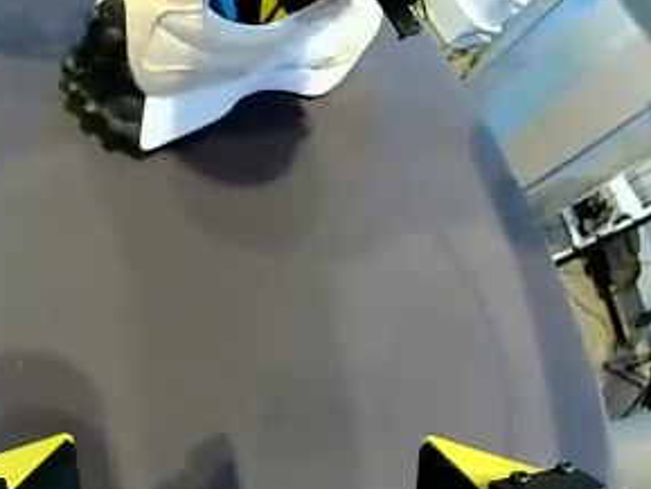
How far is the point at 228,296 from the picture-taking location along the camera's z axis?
258mm

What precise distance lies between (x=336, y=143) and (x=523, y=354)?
9.21 inches

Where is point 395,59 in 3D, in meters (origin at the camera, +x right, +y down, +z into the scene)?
(0.075, -0.186, 0.454)

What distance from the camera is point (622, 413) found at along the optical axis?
182.6 cm

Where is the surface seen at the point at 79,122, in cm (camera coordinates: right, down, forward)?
(-14.4, -7.5, 25.0)

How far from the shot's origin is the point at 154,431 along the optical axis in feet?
0.677

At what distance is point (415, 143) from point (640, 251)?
249.9 centimetres

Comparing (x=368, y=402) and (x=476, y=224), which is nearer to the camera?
(x=368, y=402)

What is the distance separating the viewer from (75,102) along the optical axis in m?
0.254

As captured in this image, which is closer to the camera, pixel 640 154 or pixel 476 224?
pixel 476 224

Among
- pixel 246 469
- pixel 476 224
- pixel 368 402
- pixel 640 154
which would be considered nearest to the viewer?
pixel 246 469

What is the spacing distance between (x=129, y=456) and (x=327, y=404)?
11.5cm

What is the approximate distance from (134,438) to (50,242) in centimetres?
10.9

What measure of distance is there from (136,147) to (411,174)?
0.219 meters

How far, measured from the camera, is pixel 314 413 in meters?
0.256

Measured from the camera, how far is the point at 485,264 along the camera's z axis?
1.284 ft

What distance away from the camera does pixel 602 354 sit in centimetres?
195.4

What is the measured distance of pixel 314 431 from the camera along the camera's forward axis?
25.1 centimetres

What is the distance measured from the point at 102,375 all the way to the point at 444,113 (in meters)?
0.392

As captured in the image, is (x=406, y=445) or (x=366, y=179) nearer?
(x=406, y=445)

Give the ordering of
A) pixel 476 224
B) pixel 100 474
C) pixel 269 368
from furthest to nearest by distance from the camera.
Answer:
pixel 476 224 > pixel 269 368 > pixel 100 474

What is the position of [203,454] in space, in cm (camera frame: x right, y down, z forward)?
(-5.8, 10.4, 21.4)

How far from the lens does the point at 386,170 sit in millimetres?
371
